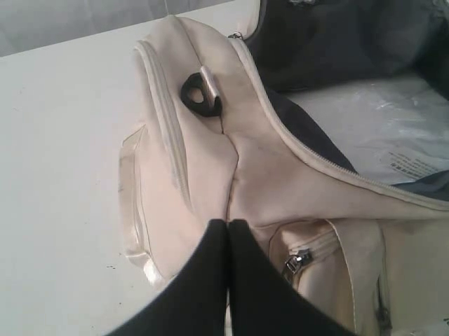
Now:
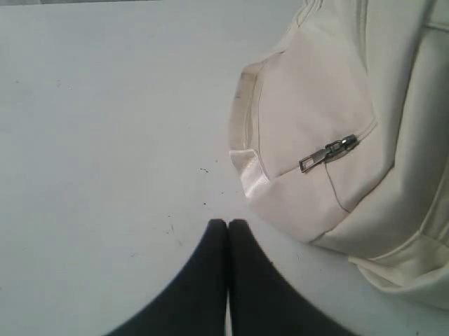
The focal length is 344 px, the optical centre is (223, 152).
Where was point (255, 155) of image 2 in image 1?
[148, 258]
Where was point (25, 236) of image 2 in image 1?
out of view
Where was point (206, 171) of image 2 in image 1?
[113, 267]
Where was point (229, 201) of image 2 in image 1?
[139, 293]
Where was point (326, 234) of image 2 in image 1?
hidden
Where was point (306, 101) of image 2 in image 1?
[175, 218]
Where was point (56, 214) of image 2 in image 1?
out of view
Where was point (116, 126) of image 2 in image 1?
[14, 242]
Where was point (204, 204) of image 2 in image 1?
[120, 303]
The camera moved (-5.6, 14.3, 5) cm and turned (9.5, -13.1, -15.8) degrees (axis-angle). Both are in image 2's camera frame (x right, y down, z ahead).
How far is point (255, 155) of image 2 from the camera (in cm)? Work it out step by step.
In image 1: (148, 258)
Lens distortion: small
With the camera's turn undone = (148, 258) rotated by (-9.5, 13.1, 15.8) degrees = (190, 304)
Parallax in y = 304 - 155 = 149 px
Pixels from centre = 304 - 152 = 152 px
Depth = (focal length × move down - pixels from centre × move ahead) / parallax = (344 × 14.3 - 152 × 5) / 149 = (4919.2 - 760) / 149 = 4159.2 / 149 = 27.9 cm
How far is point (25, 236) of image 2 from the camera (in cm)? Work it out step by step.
In image 1: out of view, so can't triangulate
Depth ≈ 27.8 cm
